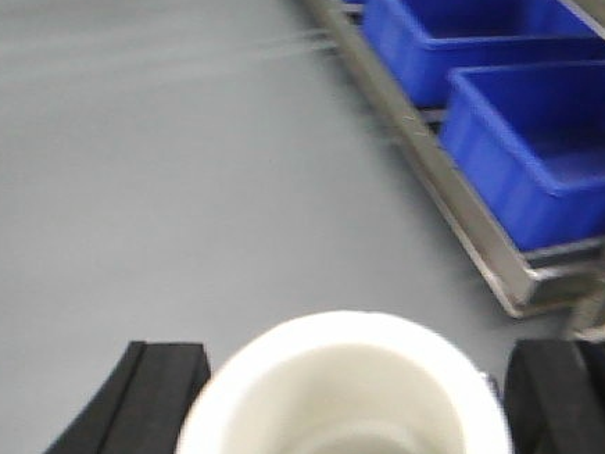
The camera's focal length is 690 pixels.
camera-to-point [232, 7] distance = 2.4 metres
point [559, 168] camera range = 1.3 metres
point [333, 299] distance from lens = 1.5 metres
